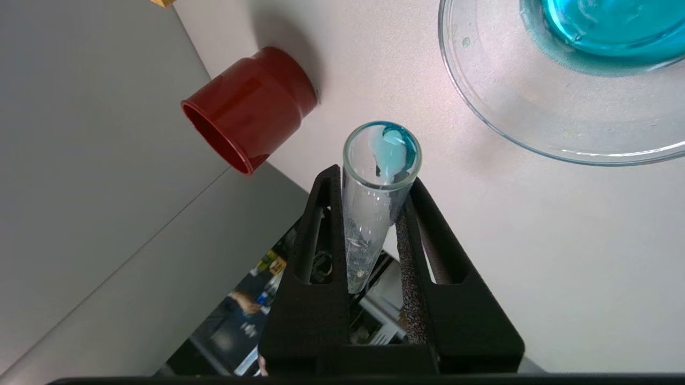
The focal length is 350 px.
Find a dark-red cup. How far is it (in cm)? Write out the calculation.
Position in the image: (246, 111)
Edge pixels: (224, 71), (285, 140)
Size in pixels = √((285 − 224)² + (140 − 71)²) = 92 px
Physical size ≈ 7.5 cm
Distance = focal length × physical size / size in pixels = 350 × 7.5 / 92 = 28.5 cm
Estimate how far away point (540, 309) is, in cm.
31.4
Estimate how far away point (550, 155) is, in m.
0.13
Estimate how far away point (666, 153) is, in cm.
10.5
